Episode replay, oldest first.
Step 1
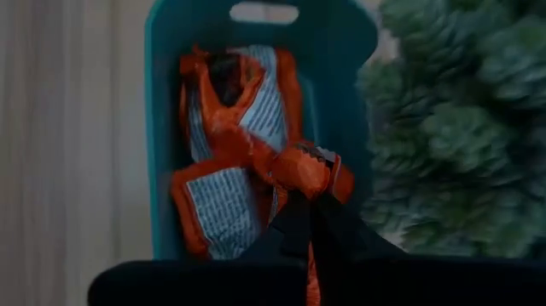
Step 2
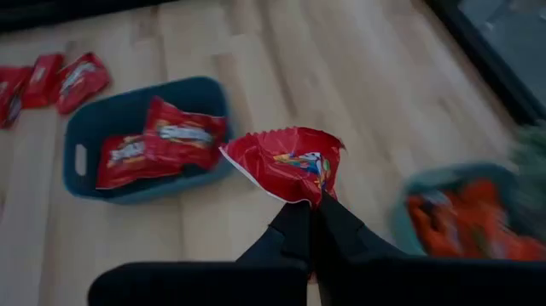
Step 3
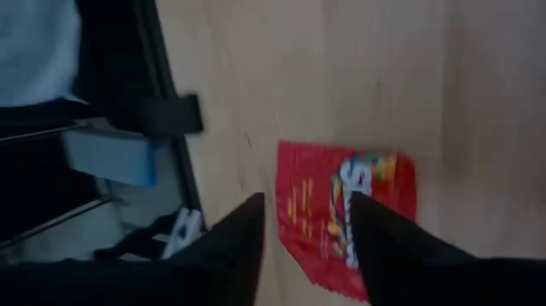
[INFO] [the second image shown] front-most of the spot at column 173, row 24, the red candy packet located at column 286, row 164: The red candy packet located at column 286, row 164.
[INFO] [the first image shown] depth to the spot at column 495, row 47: 7.2 centimeters.
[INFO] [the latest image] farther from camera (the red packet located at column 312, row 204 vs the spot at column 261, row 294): The spot at column 261, row 294.
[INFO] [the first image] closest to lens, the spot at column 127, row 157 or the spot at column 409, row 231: The spot at column 409, row 231.
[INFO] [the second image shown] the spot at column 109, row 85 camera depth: 35.6 centimeters.
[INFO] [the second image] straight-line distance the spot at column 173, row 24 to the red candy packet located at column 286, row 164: 39.3 centimeters.
